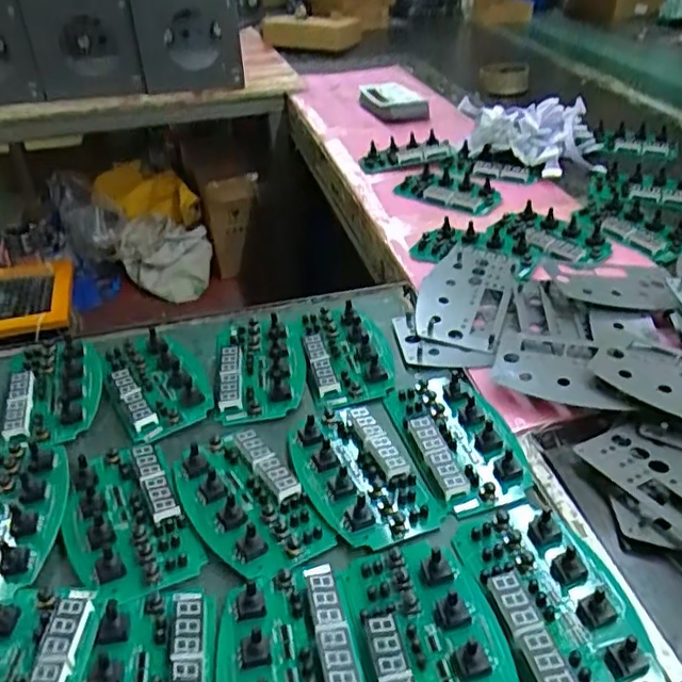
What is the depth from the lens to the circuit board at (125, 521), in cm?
48.9
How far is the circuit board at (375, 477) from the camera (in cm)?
51.9
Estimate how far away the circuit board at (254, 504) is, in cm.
49.5
